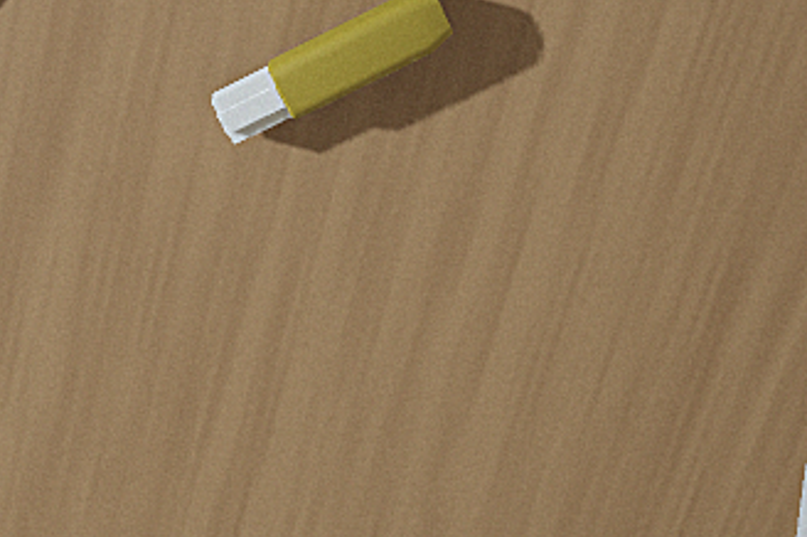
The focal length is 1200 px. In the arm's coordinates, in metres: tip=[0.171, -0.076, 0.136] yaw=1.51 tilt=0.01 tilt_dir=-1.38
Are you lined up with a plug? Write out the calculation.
Plug: pixel (335, 65)
Going straight down, the gripper lands at: (310, 99)
Offset right in the image ≈ 0.006 m
Offset up in the image ≈ 0.008 m
Image right, in the arm's axes = (cos(yaw), sin(yaw)) = (cos(1.51), sin(1.51)) = (0.061, 0.998)
Image up, in the arm's axes = (-sin(yaw), cos(yaw)) = (-0.998, 0.061)
Move = offset right × image right + offset up × image up = 0.006 × (0.061, 0.998) + 0.008 × (-0.998, 0.061) = (-0.008, 0.006) m
Goal = tip + move = (0.171, -0.076) + (-0.008, 0.006) = (0.163, -0.070) m
Distance to move = √((-0.008)² + 0.006²) = 0.010 m
Lined up (within 0.02 m)? 0.010 < 0.02, so yes
